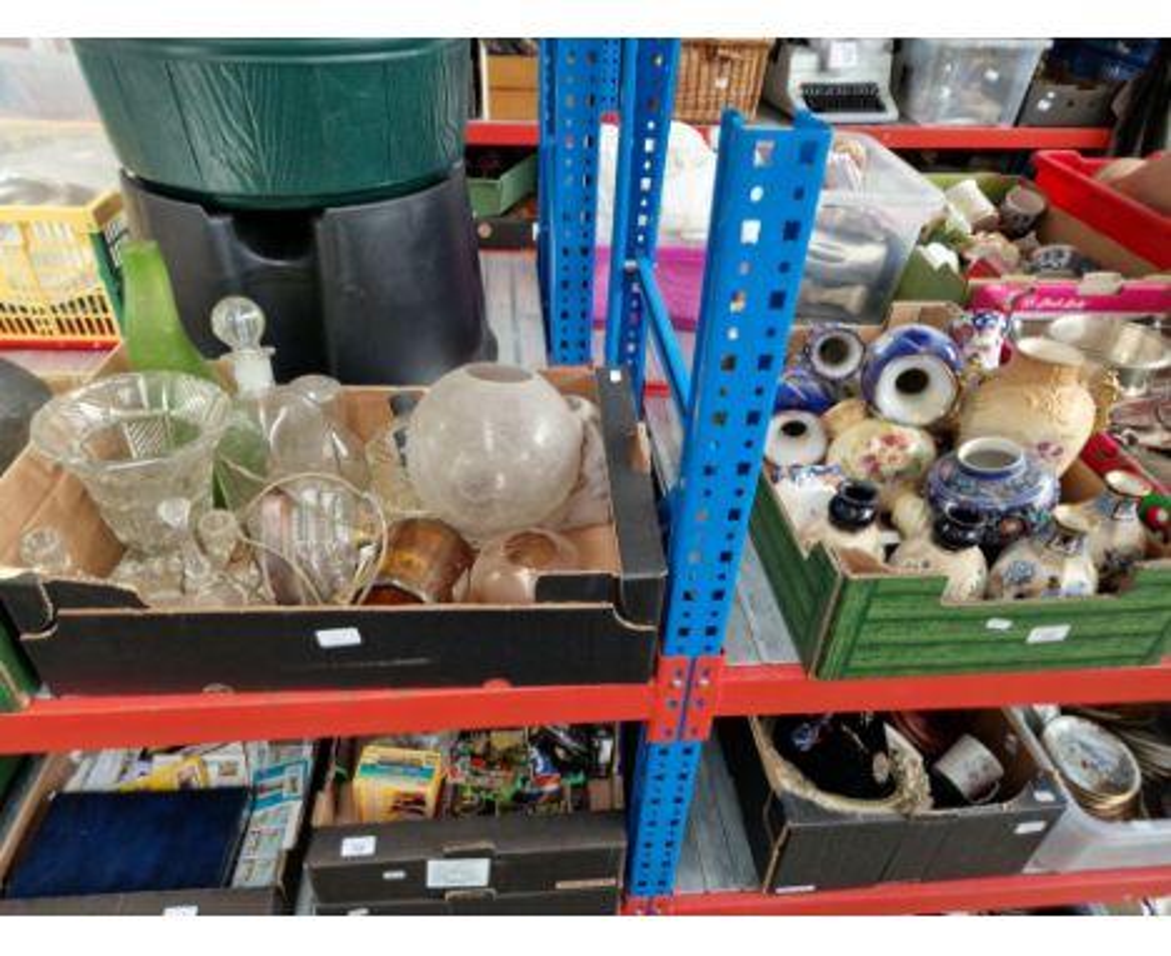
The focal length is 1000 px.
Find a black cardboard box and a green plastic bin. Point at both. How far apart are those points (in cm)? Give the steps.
Black cardboard box: at (889, 837), depth ~ 124.5 cm
Green plastic bin: at (283, 116), depth ~ 102.7 cm
Offset across the image ~ 107.2 cm
Depth offset = 124.5 - 102.7 = 21.8 cm
Total distance = sqrt(offset across the image**2 + depth offset**2) = sqrt(107.2**2 + 21.8**2) = 109.4 cm
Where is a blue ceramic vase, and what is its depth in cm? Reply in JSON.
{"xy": [997, 486], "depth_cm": 106.0}
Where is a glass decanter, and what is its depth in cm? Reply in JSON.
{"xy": [268, 416], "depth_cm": 110.0}
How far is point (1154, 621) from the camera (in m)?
1.06
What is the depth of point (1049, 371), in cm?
113.9
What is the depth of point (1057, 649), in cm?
107.7
